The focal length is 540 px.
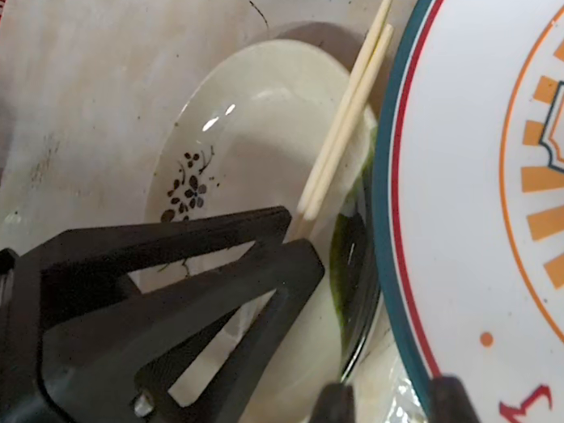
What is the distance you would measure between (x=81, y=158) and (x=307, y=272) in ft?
0.828

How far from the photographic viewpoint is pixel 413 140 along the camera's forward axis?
17.6 cm

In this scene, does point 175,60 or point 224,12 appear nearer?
point 224,12

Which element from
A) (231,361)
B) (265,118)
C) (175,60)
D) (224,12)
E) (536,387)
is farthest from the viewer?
(175,60)

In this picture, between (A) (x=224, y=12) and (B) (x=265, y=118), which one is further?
(A) (x=224, y=12)

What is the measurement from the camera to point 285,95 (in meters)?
0.241

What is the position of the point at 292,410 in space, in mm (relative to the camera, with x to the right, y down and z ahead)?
(7, 65, 214)

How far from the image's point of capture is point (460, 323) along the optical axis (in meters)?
0.163

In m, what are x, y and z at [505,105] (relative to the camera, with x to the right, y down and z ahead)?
(0.073, -0.032, 0.164)

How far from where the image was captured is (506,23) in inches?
6.38

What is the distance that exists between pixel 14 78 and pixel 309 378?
16.40 inches

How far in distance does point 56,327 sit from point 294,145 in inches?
4.33

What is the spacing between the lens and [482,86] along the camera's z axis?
0.552ft

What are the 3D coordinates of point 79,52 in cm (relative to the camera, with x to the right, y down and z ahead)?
(-14.4, -11.3, 42.3)

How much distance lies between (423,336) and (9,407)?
0.354 feet

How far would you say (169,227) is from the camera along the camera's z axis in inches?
8.23

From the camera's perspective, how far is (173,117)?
1.052ft

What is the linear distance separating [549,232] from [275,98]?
5.32 inches

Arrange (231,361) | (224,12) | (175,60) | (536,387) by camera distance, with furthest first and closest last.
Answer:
(175,60)
(224,12)
(231,361)
(536,387)

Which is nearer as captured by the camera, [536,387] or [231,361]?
[536,387]

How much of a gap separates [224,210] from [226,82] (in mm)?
56

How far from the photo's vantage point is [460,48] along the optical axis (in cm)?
17.0

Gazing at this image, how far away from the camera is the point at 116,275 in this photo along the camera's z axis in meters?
0.205
